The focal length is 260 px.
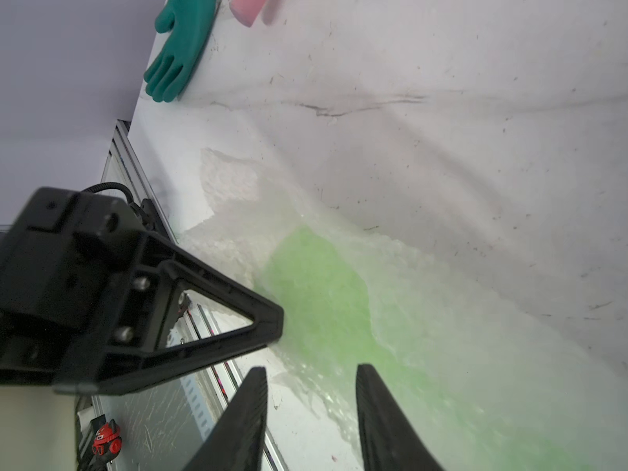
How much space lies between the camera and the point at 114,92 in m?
0.483

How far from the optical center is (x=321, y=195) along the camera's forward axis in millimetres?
238

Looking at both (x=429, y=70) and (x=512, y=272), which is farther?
(x=429, y=70)

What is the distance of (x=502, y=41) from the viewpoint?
0.160 metres

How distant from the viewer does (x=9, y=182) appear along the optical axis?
494mm

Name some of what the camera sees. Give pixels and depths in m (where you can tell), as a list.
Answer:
- bubble wrap (424, 293): 0.189 m
- white tabletop (466, 122): 0.172 m
- pink handle (248, 10)
- teal glove (176, 53): 0.352 m
- lime-green goblet (318, 293)

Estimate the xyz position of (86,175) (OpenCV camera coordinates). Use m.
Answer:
(-0.502, -0.124, 0.566)

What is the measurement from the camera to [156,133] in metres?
0.430

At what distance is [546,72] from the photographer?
0.149m

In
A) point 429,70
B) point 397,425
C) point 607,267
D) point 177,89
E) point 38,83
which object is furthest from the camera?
point 38,83

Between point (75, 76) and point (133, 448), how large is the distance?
0.640m

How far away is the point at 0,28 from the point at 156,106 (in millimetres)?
205

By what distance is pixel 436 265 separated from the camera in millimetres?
185

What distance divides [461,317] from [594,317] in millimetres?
61

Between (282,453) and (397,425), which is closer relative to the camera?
(397,425)

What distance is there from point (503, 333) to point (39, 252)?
232 mm

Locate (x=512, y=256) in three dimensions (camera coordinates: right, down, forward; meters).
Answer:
(0.118, 0.012, 0.161)

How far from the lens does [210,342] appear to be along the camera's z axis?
0.128 metres
